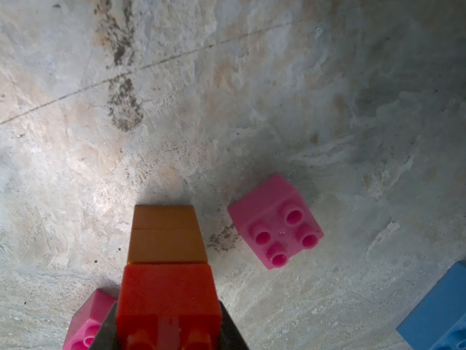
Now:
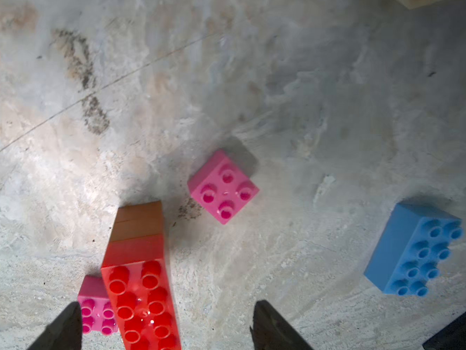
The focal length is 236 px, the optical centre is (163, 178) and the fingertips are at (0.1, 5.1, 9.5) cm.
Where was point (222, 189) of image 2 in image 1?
[279, 228]
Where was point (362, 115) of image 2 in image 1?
[456, 158]
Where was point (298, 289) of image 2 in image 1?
[322, 338]
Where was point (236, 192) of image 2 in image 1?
[297, 235]
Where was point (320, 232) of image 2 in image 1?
[365, 282]
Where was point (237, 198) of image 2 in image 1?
[297, 244]
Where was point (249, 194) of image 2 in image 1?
[313, 241]
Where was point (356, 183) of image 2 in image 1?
[421, 235]
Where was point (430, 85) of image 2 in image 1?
out of view
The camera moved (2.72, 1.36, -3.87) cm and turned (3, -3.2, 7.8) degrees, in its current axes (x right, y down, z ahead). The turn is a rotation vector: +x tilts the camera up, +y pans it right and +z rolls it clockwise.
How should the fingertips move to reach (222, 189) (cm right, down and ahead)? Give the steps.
Match in image 1: (279, 228)
Lens distortion: small
Without the rotation = (279, 228) rotated by (-3, 3.2, -7.8) degrees = (304, 225)
Disparity in x = 304 - 222 = 82 px
Pixels from centre = 304 - 163 = 141 px
Depth = (focal length × move right - pixels from centre × move ahead) / disparity = (236 × 2.72 - 141 × (-3.87)) / 82 = (641.92 - (-545.67)) / 82 = 1187.59 / 82 = 14.5 cm
Right of the camera = (x - centre x) × depth / focal length = (222 - 163) × 14.5 / 236 = 3.6 cm
Down from the camera = (y - centre y) × depth / focal length = (189 - 178) × 14.5 / 236 = 0.7 cm
Offset = (right, down, depth) - fingertips = (3.6, 0.7, 14.5) - (0.1, 5.1, 9.5) = (3.5, -4.4, 5.0) cm
Between the fingers? no
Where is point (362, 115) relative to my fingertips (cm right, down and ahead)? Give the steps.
Match in image 1: (456, 158)
Lens distortion: small
Without the rotation = (456, 158) rotated by (-3, 3.2, -7.8) degrees = (484, 126)
Disparity in x = 484 - 362 = 122 px
Pixels from centre = 484 - 163 = 321 px
Depth = (focal length × move right - pixels from centre × move ahead) / disparity = (236 × 2.72 - 321 × (-3.87)) / 122 = (641.92 - (-1242.27)) / 122 = 1884.19 / 122 = 15.4 cm
Right of the camera ≈ 13.0 cm
Down from the camera ≈ -3.8 cm
Offset = (right, down, depth) - fingertips = (13.0, -3.8, 15.4) - (0.1, 5.1, 9.5) = (12.9, -8.9, 5.9) cm
Between the fingers? no
